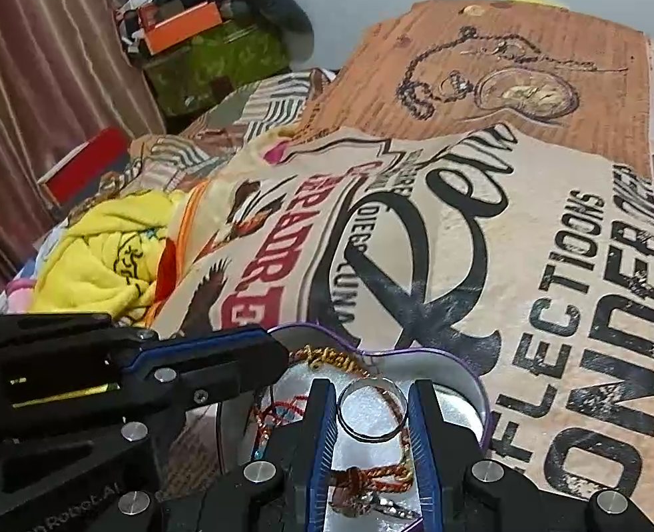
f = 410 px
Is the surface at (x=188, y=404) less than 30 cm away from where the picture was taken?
Yes.

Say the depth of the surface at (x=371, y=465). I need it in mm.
About 126 mm.

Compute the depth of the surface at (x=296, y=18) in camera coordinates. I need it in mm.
About 1426 mm.

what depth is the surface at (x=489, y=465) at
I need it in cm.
About 7.4 cm.

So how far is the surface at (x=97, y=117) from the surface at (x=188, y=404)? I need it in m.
About 1.841 m.

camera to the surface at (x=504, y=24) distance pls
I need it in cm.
About 49.8 cm.

